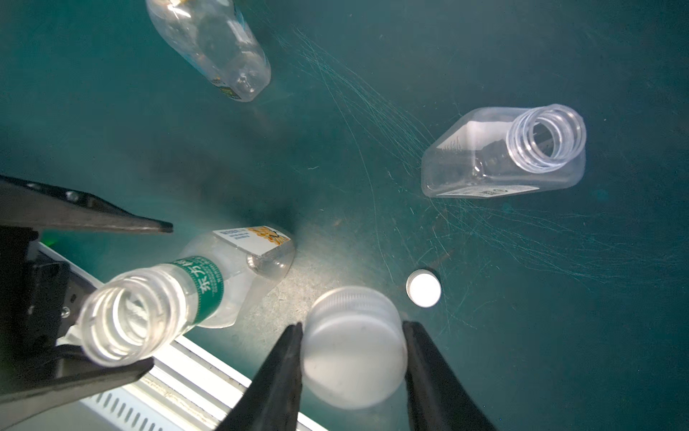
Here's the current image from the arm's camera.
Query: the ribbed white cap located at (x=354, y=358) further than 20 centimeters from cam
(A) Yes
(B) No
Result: (B)
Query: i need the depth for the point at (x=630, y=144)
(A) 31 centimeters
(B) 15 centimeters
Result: (A)
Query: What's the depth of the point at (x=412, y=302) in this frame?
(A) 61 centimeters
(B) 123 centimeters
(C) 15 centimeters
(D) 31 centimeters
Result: (D)
